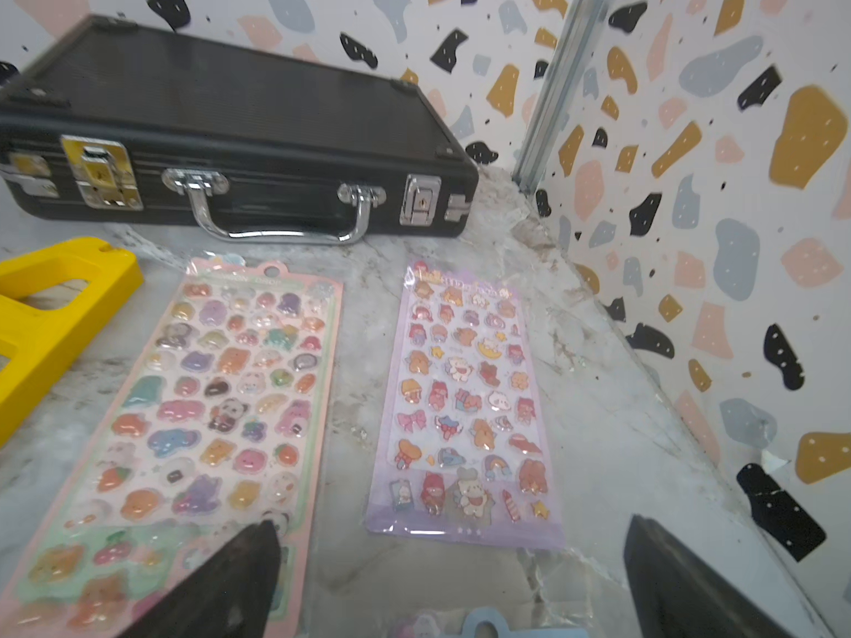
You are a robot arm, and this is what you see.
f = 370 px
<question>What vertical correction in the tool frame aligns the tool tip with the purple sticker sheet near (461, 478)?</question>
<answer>The gripper should go 6.0 centimetres down.</answer>
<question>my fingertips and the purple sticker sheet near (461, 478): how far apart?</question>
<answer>Around 9.5 centimetres, I'd say.</answer>
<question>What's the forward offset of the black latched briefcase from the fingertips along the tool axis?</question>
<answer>About 18.1 centimetres.</answer>
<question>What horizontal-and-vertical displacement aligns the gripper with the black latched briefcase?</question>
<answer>Shift 18.1 centimetres left and 9.1 centimetres up.</answer>
